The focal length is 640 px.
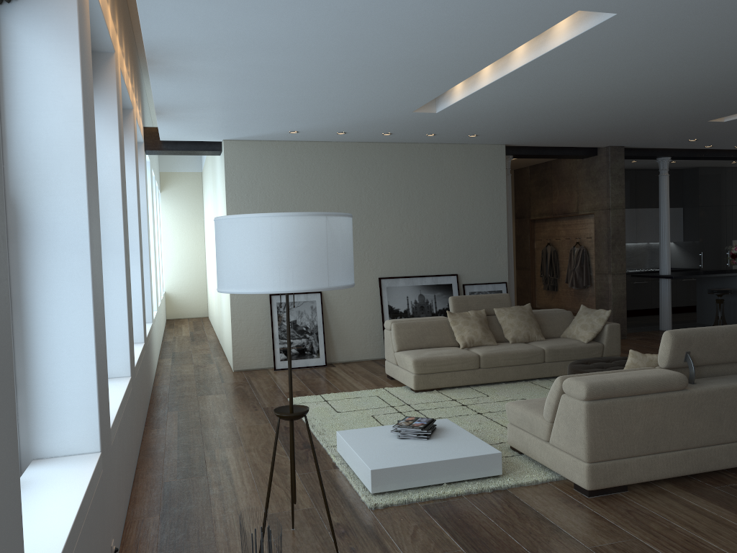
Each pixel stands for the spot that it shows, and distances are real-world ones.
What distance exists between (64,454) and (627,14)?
4107 millimetres

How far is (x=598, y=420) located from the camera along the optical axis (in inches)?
151

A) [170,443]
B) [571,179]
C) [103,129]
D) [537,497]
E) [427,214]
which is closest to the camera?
[537,497]

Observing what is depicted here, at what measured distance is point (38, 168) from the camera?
2756 mm

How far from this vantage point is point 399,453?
4222 mm

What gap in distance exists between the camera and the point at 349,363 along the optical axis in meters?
8.66

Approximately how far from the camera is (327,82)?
5536 millimetres

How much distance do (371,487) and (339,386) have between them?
3.30m

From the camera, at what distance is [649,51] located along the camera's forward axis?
493 centimetres

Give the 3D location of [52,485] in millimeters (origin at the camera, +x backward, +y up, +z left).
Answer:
(-2463, -807, 1221)

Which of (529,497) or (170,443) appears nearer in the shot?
(529,497)

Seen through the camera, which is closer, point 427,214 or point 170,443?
point 170,443

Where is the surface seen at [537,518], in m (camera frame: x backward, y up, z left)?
(-3.60, -1.36, -0.96)

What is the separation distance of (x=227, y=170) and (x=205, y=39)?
396cm

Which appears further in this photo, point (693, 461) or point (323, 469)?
point (323, 469)

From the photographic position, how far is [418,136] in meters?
8.41

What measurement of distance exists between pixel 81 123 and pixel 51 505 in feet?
5.19

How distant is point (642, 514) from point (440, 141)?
6.20m

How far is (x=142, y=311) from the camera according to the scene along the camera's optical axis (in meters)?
6.38

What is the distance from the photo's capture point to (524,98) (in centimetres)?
639

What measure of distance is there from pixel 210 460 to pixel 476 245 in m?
5.54

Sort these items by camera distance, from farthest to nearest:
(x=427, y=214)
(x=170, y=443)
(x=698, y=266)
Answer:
(x=698, y=266) → (x=427, y=214) → (x=170, y=443)

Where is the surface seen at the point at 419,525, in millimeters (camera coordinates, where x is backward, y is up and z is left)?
(-3557, -1386, -287)
